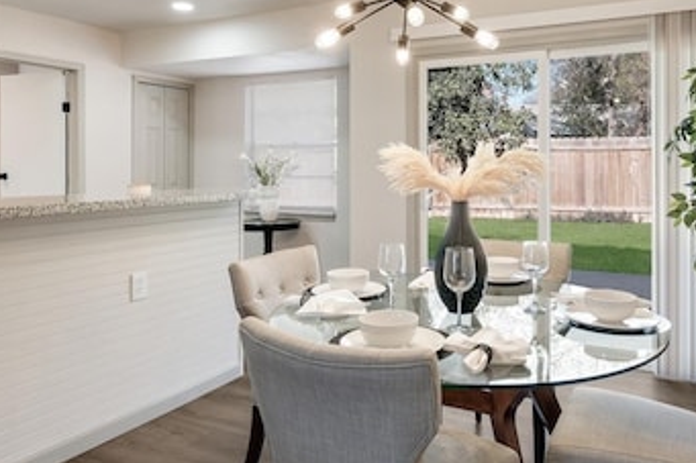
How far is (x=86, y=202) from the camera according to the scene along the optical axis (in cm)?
256

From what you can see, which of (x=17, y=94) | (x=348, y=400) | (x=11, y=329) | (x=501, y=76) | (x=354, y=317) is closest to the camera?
(x=348, y=400)

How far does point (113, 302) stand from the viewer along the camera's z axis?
2.93 metres

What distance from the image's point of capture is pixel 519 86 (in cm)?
374

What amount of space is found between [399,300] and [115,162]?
12.8 ft

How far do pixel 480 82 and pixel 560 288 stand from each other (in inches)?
73.5

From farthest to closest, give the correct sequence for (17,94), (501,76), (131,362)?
1. (17,94)
2. (501,76)
3. (131,362)

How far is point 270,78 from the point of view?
18.6 feet

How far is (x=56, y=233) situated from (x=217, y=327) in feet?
3.66

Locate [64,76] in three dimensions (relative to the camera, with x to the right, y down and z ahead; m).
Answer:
(-2.37, -1.34, 5.22)

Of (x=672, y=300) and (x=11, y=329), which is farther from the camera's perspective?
(x=672, y=300)

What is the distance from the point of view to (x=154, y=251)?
309cm

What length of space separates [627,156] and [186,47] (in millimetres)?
3660

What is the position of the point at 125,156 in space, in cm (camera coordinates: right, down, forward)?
(-195, -70, 551)

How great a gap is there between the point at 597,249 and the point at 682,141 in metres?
1.22

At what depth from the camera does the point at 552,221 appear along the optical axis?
3.73 meters

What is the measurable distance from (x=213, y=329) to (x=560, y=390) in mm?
1908

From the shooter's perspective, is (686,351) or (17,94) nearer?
(686,351)

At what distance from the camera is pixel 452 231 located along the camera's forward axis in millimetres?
2032

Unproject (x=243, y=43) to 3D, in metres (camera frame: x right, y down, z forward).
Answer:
(-0.82, -1.53, 4.80)

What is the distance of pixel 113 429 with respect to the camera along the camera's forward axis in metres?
2.98

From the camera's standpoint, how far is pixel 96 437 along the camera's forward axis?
9.55 feet

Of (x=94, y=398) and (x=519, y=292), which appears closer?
(x=519, y=292)
